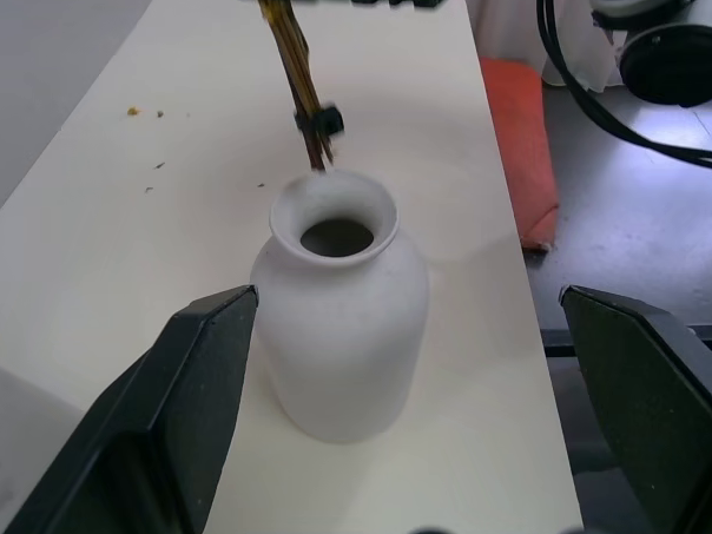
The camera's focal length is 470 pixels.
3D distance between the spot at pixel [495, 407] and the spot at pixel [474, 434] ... 2.0 cm.
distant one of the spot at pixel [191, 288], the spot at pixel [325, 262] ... The spot at pixel [191, 288].
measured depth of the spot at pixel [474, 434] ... 24.9 cm.
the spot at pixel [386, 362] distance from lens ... 18.4 cm.
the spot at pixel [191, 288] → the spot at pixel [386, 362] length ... 17.7 cm.
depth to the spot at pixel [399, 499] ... 23.1 cm.
